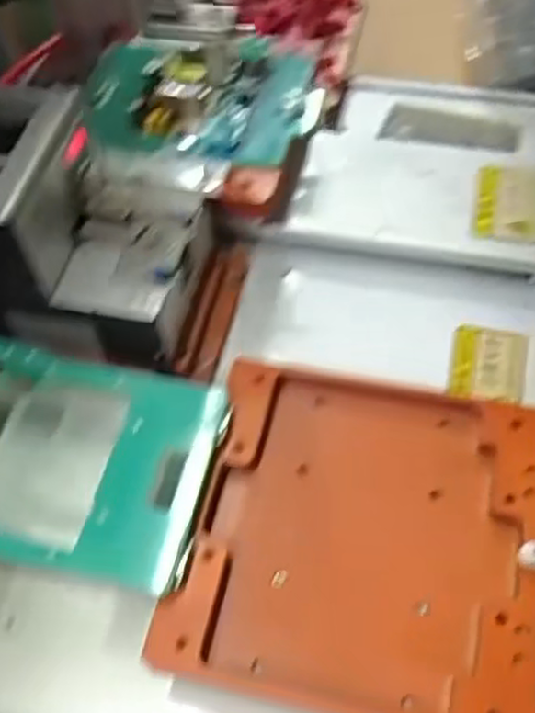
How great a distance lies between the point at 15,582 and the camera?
43.9 cm

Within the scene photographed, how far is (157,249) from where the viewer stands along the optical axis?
1.644 ft

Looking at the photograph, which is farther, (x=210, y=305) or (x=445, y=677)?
(x=210, y=305)

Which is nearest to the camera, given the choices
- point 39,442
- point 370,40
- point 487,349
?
point 39,442

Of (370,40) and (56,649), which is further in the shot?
(370,40)

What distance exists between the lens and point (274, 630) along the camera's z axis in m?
0.373

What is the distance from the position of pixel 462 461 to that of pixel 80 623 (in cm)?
25.5

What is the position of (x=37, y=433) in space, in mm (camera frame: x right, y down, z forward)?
(-158, 54, 483)

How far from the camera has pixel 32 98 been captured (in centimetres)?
50.0

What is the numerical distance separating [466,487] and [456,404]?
5.3cm

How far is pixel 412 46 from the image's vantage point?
1.067 m

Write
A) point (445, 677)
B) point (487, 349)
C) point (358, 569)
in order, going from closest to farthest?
point (445, 677), point (358, 569), point (487, 349)

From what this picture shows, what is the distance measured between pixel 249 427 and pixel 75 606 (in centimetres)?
15.7

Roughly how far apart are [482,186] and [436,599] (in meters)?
0.352

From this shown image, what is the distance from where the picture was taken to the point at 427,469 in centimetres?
42.9

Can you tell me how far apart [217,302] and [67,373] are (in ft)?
0.458

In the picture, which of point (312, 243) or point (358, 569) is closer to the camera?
point (358, 569)

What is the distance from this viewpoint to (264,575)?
39.3cm

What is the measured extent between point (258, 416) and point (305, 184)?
301 mm

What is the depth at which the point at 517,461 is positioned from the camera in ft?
1.361

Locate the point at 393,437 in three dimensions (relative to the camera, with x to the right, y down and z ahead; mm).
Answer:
(79, 52, 442)

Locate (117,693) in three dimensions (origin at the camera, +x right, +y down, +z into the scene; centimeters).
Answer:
(-9.0, 20.2, 40.7)

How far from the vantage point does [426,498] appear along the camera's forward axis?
419 millimetres
